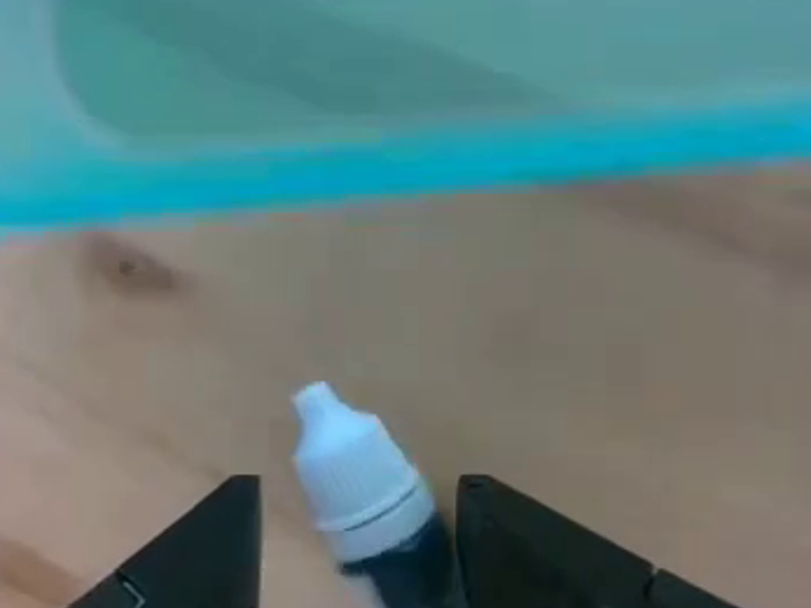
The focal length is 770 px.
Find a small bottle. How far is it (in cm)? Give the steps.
Position in the image: (365, 487)
Opposite edges: (338, 558), (435, 507)
Size in the image = √((435 − 338)² + (558 − 507)²) = 110 px
True size ≈ 1.7 cm
Distance = focal length × true size ÷ size in the image = 770 × 1.7 ÷ 110 = 11.9 cm
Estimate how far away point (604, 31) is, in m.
0.10
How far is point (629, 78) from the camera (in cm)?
10.2
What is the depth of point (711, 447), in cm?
11.2
